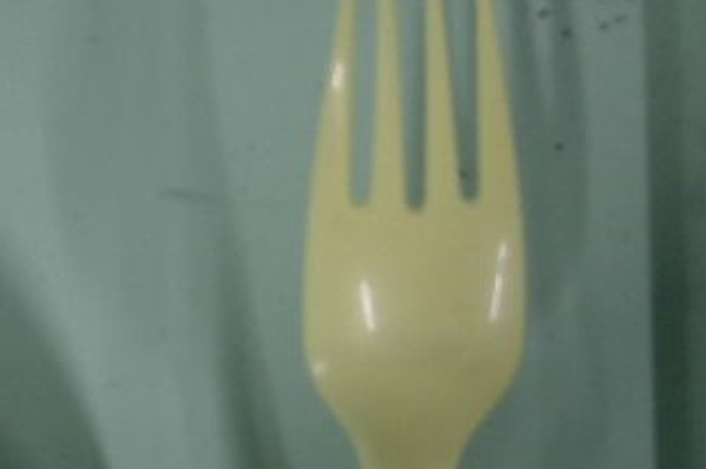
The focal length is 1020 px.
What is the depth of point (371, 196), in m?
0.142
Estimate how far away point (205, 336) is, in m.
0.154
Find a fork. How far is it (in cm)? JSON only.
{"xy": [413, 288], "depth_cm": 14.0}
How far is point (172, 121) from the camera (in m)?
0.148
